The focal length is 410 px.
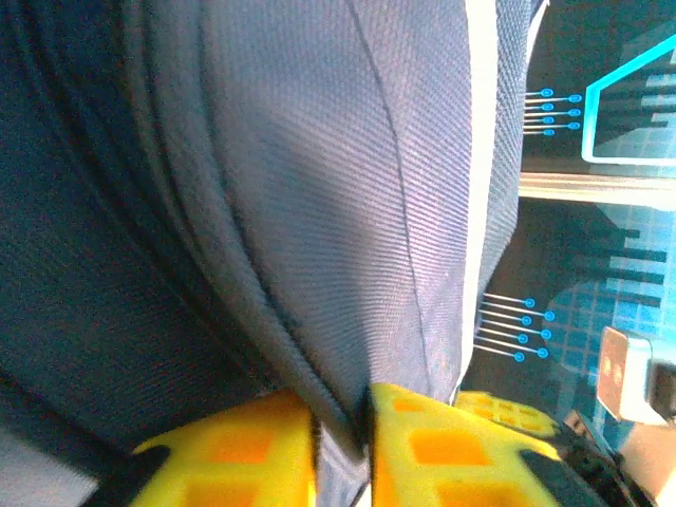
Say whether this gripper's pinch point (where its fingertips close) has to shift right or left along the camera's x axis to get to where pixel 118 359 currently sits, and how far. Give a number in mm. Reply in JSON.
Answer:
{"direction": "left", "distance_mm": 33}

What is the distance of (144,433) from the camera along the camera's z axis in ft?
0.212

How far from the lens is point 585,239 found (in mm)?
817

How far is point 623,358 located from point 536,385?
66.2 cm

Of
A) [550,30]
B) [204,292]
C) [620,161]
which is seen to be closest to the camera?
[204,292]

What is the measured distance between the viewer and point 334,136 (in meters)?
0.066

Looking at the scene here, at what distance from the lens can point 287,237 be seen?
6.3 centimetres

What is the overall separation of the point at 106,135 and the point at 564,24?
0.624m

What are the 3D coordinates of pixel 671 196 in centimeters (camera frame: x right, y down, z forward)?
(62.1, -10.4, 75.7)

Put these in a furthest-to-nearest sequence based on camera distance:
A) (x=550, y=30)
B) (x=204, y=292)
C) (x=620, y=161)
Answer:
(x=620, y=161)
(x=550, y=30)
(x=204, y=292)

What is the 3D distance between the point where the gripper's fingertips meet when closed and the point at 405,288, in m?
0.030

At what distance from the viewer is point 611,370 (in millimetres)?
208

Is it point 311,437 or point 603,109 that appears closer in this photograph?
point 311,437

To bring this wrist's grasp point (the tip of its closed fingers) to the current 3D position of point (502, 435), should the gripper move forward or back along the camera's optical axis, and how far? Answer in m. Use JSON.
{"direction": "back", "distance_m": 0.027}

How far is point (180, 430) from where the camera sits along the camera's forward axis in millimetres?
68

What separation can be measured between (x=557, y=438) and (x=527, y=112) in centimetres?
63.1

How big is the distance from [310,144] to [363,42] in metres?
0.019

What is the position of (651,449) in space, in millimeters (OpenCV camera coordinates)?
(147, 93, 192)

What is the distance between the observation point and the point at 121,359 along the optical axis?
60 mm

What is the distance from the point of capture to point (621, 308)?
754 millimetres

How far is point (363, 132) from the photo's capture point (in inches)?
2.79

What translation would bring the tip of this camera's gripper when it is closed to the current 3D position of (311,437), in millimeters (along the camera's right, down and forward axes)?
(-6, -2, -23)

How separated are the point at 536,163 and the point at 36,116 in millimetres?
913

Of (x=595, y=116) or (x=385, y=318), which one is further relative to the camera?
(x=595, y=116)

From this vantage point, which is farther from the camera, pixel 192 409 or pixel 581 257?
pixel 581 257

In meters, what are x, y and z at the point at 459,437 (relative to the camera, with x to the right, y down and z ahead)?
(0.020, 0.030, 0.067)

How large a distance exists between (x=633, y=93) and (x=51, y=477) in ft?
2.490
